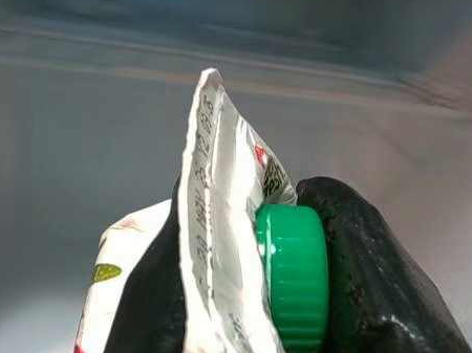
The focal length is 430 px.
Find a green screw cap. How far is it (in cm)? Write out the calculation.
Pixel: (295, 282)
Edge pixels: (268, 287), (328, 276)
Apparent size = √((328 − 268)² + (287 − 276)²) = 61 px
Real size ≈ 1.0 cm
Distance = focal length × real size / apparent size = 430 × 1.0 / 61 = 7.0 cm
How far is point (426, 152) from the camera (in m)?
0.30
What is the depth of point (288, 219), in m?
0.07
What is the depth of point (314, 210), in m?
0.08
